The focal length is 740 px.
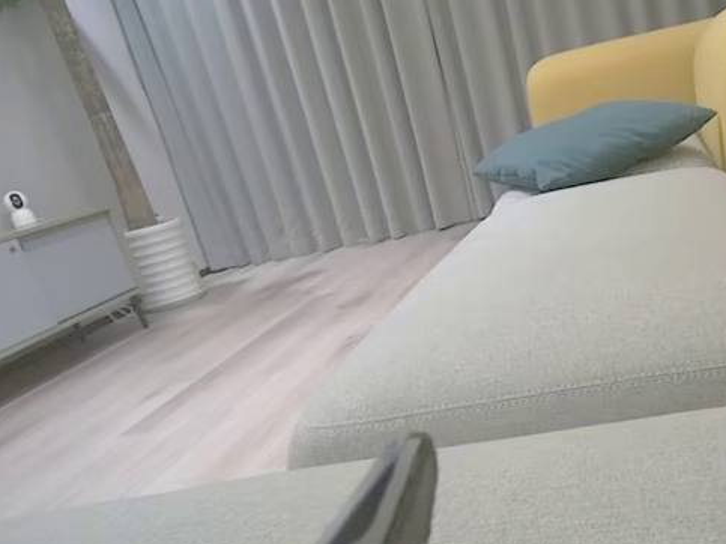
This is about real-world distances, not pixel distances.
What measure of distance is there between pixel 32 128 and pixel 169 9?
3.414 feet

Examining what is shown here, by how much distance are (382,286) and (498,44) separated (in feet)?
4.84

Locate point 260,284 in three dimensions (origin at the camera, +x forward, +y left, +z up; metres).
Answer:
(3.697, 0.447, -0.072)

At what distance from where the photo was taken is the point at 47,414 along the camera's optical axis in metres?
2.47

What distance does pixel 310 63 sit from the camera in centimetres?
406.2

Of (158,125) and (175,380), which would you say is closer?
(175,380)

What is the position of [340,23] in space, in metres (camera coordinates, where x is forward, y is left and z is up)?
(3.959, 0.076, 1.180)

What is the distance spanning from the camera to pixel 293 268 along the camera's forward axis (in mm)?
3907

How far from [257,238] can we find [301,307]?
149.2 cm

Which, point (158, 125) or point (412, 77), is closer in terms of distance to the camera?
point (412, 77)

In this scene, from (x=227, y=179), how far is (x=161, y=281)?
0.90 meters

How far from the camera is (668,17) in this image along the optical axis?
341.6cm

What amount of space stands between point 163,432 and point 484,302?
52.37 inches

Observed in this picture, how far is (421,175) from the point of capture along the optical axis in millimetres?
3997

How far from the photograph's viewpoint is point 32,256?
117.39 inches

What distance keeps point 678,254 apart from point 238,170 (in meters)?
3.67

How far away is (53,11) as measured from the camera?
3.62 m

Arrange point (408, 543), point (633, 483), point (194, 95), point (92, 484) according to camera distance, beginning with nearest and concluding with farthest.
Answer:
point (408, 543) < point (633, 483) < point (92, 484) < point (194, 95)

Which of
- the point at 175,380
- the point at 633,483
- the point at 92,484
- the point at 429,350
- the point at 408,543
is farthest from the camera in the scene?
the point at 175,380

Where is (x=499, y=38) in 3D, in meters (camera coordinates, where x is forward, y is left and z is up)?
(3.710, -0.656, 1.112)

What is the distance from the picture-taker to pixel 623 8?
3480 mm

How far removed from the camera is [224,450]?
1.72m
